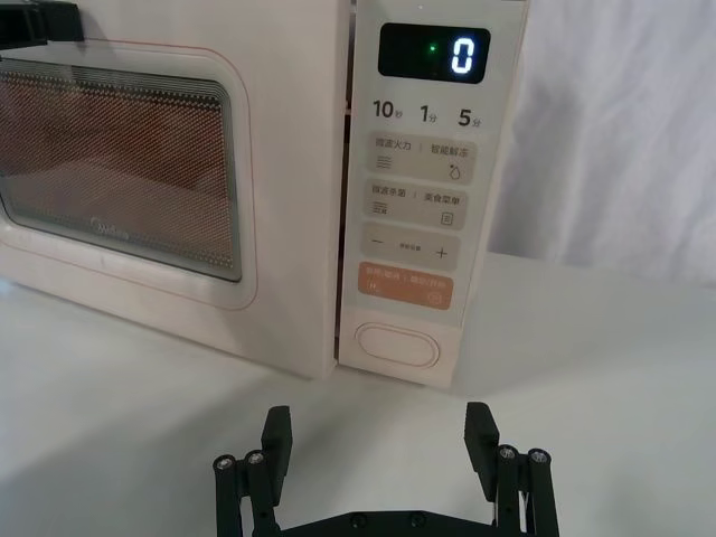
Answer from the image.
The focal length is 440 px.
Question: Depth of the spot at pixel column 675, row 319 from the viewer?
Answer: About 43.0 cm

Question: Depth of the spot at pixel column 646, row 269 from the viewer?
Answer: About 57.9 cm

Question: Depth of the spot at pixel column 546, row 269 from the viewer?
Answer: About 50.6 cm

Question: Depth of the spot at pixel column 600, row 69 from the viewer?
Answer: About 50.6 cm

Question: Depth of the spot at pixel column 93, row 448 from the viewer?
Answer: About 25.9 cm

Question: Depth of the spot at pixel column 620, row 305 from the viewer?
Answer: About 44.5 cm

